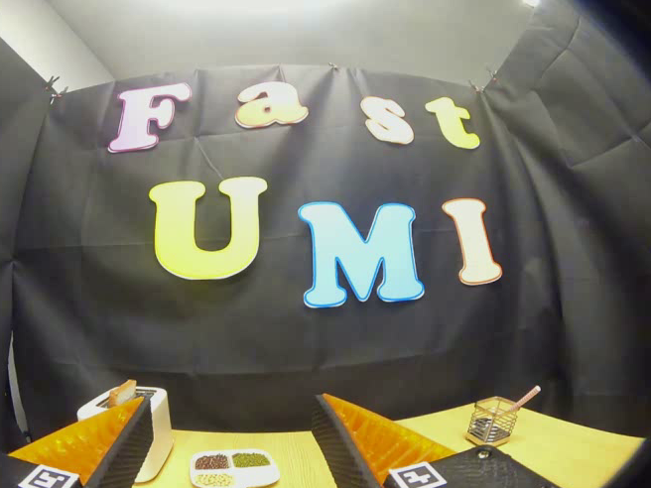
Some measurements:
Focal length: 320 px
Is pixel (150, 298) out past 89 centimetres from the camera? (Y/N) N.
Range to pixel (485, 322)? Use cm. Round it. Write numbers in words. Eighty-six centimetres.
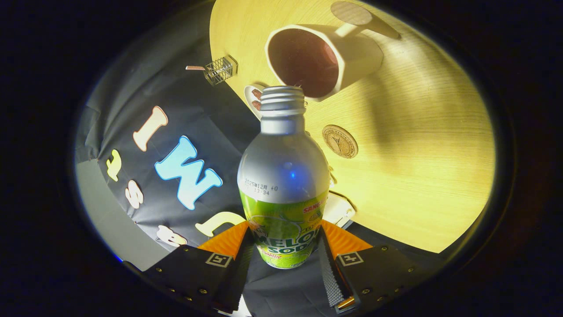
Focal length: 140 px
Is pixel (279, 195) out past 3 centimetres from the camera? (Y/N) Y.
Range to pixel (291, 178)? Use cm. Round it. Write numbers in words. Seven centimetres.
